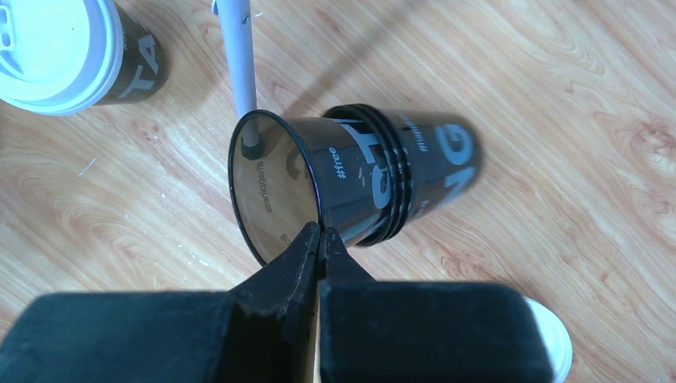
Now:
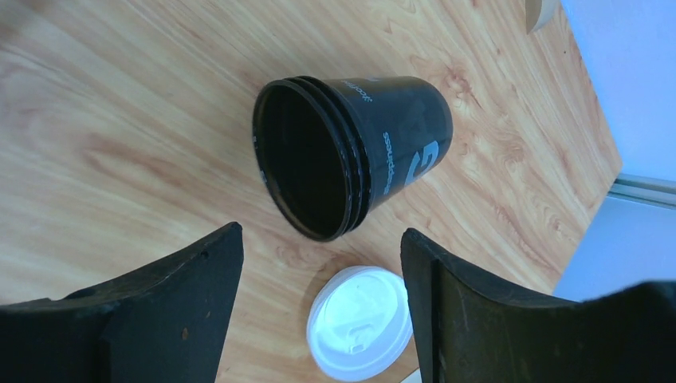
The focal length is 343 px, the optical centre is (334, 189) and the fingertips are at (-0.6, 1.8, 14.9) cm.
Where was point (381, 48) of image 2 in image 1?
[560, 105]
